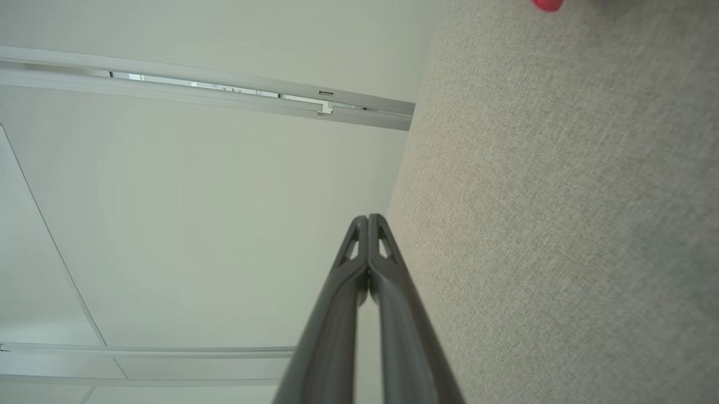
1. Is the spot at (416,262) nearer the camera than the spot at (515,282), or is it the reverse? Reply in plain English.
the spot at (515,282)
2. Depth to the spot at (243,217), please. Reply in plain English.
Looks like 81.1 centimetres.
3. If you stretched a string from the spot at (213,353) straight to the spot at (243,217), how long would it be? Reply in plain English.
Estimated: 67.1 centimetres.
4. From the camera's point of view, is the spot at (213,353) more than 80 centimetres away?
yes
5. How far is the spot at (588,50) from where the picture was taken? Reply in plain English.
13.7 centimetres.
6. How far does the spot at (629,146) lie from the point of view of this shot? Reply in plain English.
I'd estimate 11.7 centimetres.
